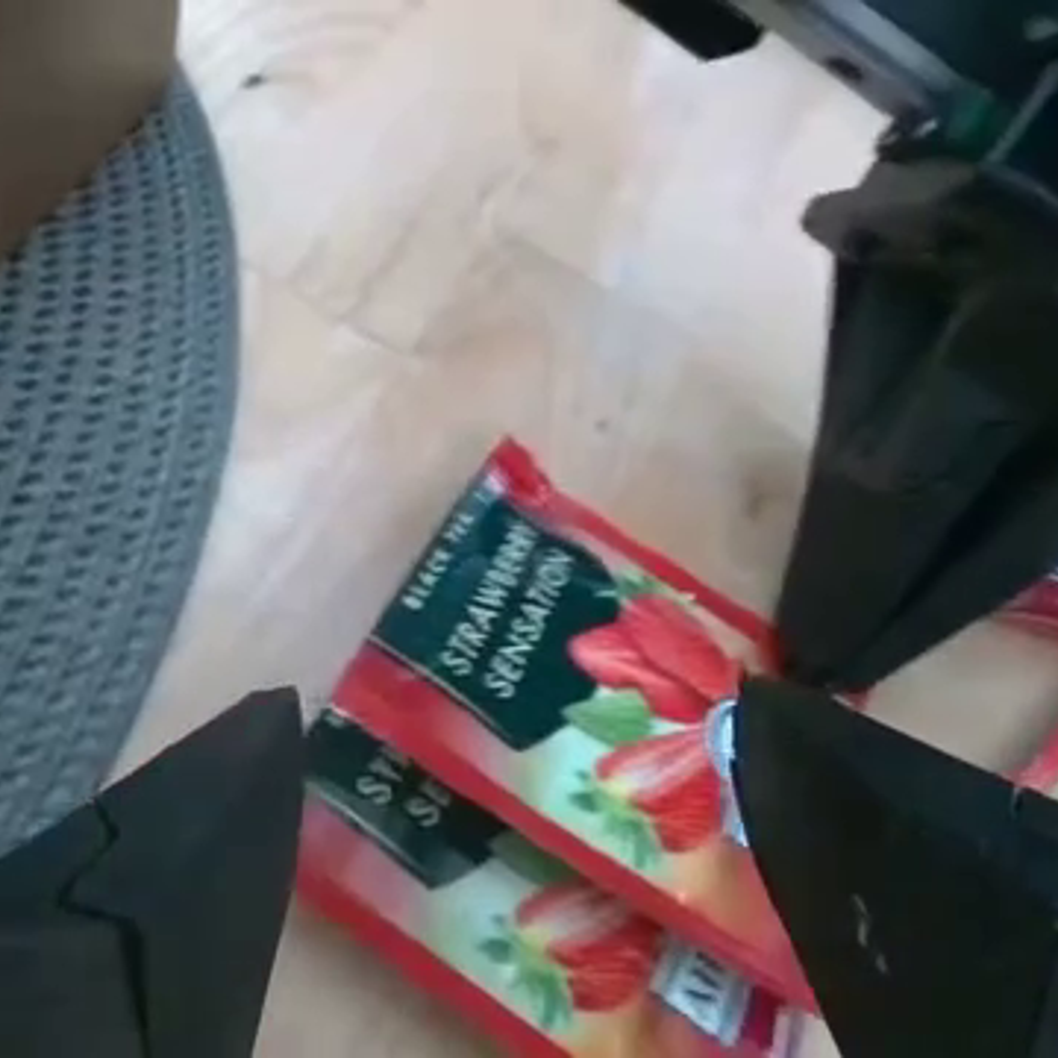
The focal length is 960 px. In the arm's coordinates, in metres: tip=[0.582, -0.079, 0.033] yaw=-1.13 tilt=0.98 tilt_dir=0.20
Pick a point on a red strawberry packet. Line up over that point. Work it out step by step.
Red strawberry packet: at (568, 692)
Where the gripper would land: (443, 769)
Gap right in the picture: about 0.018 m
Gap up in the picture: about 0.013 m
Picture right, in the arm's axes = (cos(yaw), sin(yaw)) = (cos(-1.13), sin(-1.13)) = (0.427, -0.904)
Picture up, in the arm's axes = (-sin(yaw), cos(yaw)) = (0.904, 0.427)
Move = gap right * picture right + gap up * picture up = 0.018 * (0.427, -0.904) + 0.013 * (0.904, 0.427) = (0.019, -0.011) m
Target = tip + move = (0.582, -0.079) + (0.019, -0.011) = (0.601, -0.090) m
Length of the move = sqrt(0.019^2 + (-0.011)^2) = 0.022 m
Lined up already (within 0.02 m)? 0.022 >= 0.02, so no
